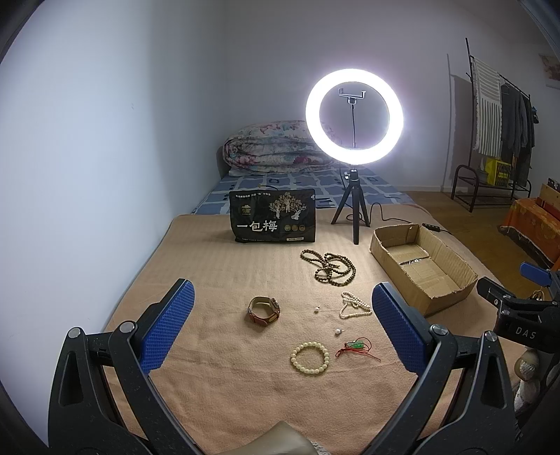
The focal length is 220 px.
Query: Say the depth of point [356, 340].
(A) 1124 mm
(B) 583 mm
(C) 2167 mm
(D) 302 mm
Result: (D)
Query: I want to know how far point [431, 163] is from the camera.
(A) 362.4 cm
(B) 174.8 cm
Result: (B)
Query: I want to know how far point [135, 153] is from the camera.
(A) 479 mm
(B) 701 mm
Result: (A)
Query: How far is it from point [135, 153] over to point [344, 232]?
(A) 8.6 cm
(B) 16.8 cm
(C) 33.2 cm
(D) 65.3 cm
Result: (D)
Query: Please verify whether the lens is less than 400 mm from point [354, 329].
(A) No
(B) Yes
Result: (B)
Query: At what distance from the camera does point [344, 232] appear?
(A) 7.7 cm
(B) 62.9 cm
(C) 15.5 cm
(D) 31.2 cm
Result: (B)
